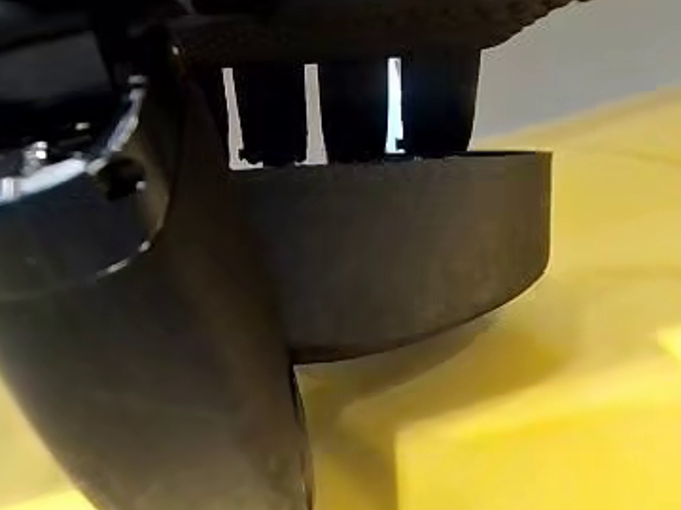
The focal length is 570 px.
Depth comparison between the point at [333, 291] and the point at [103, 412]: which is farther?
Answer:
The point at [333, 291]
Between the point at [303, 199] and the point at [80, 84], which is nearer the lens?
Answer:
The point at [80, 84]
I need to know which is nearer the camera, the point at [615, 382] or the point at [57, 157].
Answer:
The point at [57, 157]
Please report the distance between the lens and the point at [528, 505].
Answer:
11.6 centimetres
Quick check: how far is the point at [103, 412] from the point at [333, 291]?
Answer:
3.6 centimetres
